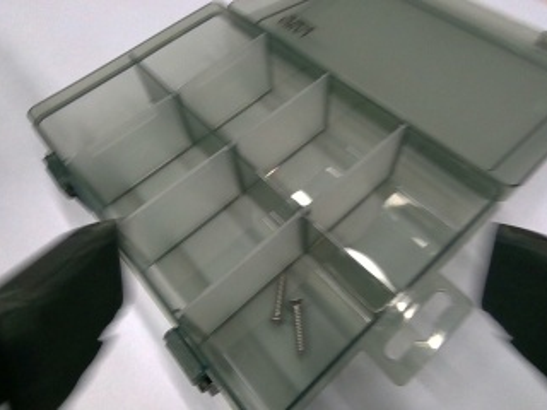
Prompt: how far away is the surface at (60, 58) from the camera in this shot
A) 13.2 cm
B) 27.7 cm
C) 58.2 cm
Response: B)

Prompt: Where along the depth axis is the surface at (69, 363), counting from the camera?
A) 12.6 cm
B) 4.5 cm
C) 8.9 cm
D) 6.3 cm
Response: D)

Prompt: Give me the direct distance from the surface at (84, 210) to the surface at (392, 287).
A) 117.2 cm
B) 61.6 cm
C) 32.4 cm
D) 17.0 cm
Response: D)

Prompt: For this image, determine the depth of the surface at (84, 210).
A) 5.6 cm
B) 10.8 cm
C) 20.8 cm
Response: C)

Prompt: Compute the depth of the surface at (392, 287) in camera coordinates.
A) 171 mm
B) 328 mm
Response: A)

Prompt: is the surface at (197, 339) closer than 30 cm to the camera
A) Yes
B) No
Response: A)

